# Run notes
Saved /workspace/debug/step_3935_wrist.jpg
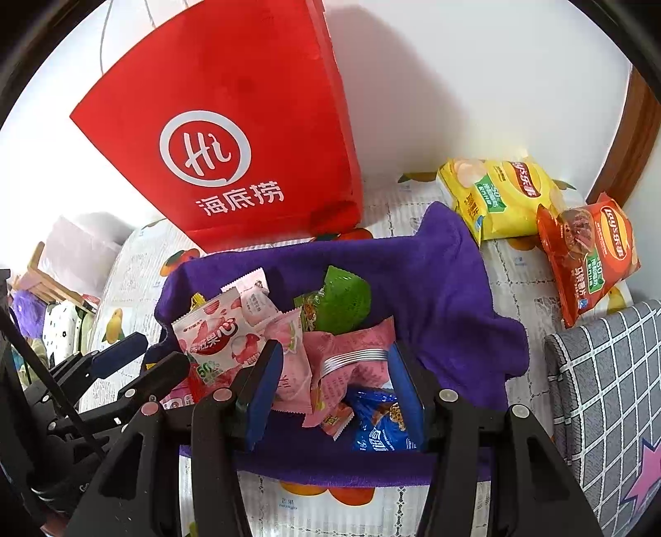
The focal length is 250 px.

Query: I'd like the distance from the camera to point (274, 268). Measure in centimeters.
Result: Its depth is about 25.6cm.
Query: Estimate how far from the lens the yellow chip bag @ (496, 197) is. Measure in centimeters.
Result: Roughly 21.6cm.
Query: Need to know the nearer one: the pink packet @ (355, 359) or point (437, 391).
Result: That would be point (437, 391).
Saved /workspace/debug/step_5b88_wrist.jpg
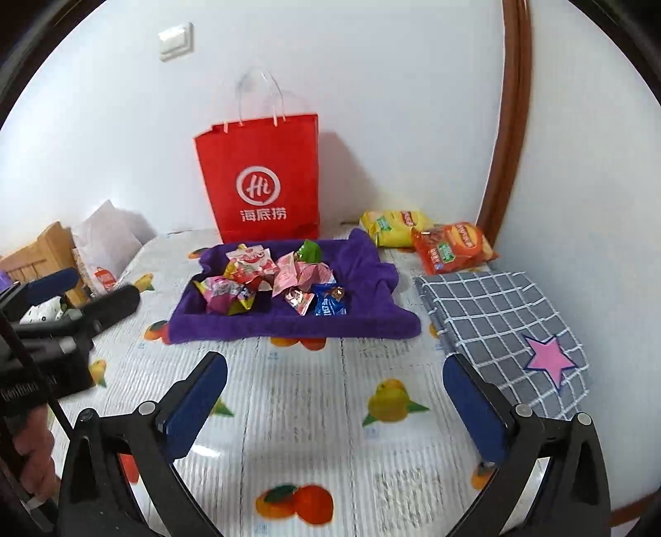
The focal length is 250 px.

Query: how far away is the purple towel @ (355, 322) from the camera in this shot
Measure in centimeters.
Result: Maybe 35.5cm.
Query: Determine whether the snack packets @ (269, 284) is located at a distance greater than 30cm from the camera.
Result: yes
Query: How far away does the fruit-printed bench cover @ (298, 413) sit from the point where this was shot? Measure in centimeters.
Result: Around 27.6cm.
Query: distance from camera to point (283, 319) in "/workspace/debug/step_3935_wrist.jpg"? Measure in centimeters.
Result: Around 18.4cm.
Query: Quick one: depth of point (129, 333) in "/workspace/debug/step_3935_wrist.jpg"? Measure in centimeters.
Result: The depth is 28.5cm.
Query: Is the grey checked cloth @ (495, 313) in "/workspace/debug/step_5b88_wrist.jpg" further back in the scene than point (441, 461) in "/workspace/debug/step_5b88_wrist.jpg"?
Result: yes
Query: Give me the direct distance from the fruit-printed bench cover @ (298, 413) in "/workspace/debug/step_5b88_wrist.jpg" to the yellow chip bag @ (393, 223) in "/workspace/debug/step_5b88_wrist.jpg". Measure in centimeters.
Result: Roughly 43.2cm.
